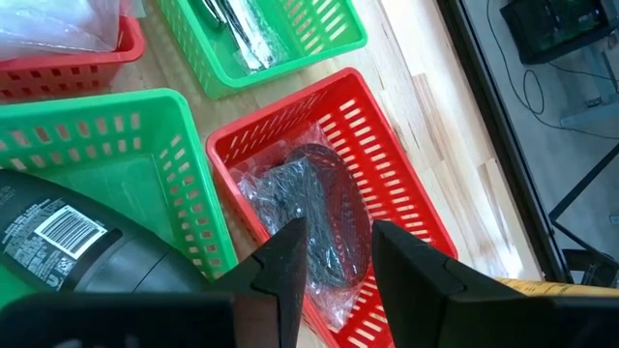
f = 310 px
If my eyes are on the dark grey bottle at (58, 241) and I'm where the camera is, should I glance right or left to spot the wrapped dark disc?
A. right
B. left
-> A. right
Which direction should the dark grey bottle at (58, 241) be nudged, right or left, to bring it sideways toward the wrapped dark disc in the picture?
A. right
B. left
-> A. right
